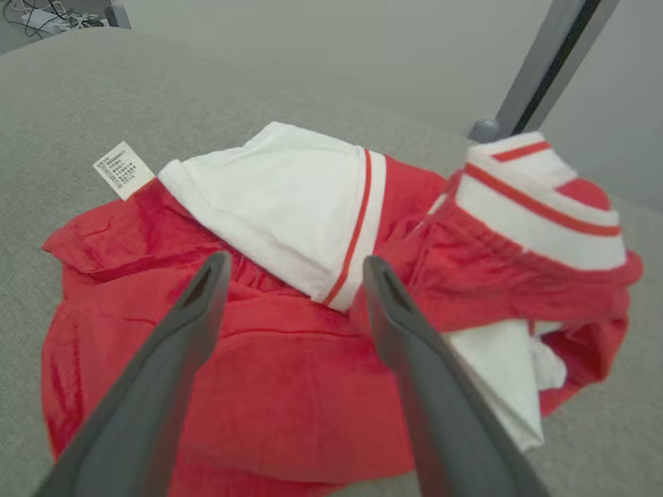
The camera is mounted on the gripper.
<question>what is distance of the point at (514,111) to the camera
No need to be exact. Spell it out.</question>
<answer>Fifty-four centimetres.</answer>
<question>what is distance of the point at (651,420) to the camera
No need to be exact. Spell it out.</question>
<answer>Eighteen centimetres.</answer>
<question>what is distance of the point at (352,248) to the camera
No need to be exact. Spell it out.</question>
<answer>Eighteen centimetres.</answer>
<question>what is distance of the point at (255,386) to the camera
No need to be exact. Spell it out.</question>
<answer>Fifteen centimetres.</answer>
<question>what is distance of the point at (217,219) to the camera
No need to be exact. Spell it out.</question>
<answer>Nineteen centimetres.</answer>
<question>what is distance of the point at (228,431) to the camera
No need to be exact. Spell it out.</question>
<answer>Fourteen centimetres.</answer>
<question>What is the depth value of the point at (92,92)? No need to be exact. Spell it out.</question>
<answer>Thirty-two centimetres.</answer>
